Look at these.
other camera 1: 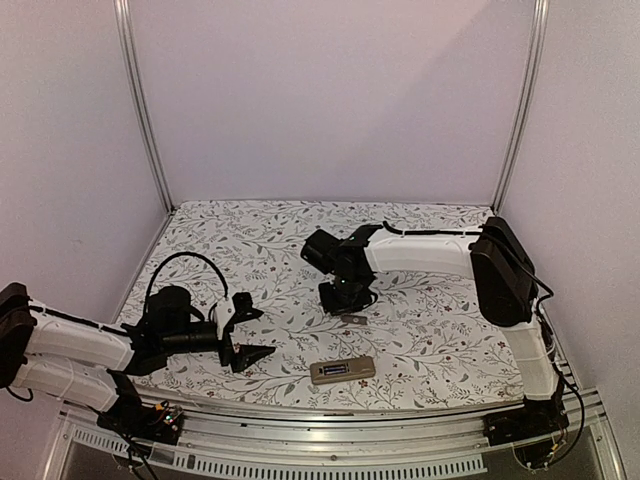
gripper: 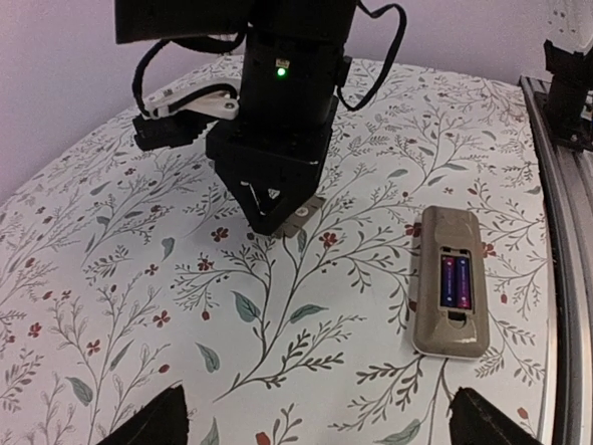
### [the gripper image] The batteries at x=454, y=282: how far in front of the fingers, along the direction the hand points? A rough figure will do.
12 cm

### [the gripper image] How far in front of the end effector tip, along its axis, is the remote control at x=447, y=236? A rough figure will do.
16 cm

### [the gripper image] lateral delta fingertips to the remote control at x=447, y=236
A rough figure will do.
right by 10 cm

